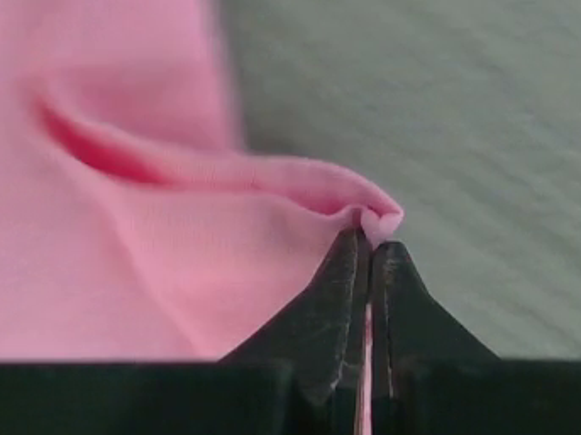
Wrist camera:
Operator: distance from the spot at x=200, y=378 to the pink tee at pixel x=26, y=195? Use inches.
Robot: about 5.3 inches
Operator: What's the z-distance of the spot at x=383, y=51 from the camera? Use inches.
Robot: about 6.9 inches
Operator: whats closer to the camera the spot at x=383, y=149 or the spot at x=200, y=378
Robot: the spot at x=200, y=378
